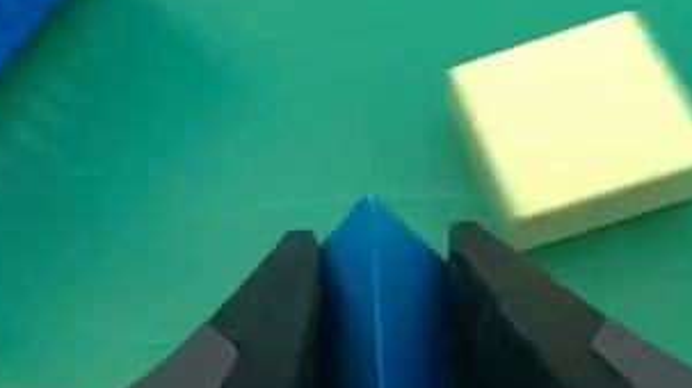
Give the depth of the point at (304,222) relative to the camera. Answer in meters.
0.142 meters.
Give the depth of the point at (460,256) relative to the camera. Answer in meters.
0.095 meters.
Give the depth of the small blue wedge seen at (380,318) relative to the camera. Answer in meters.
0.085 meters.
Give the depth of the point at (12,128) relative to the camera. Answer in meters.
0.158 meters.
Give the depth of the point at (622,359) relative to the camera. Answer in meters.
0.070 meters.
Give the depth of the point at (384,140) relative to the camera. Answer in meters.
0.146 meters.
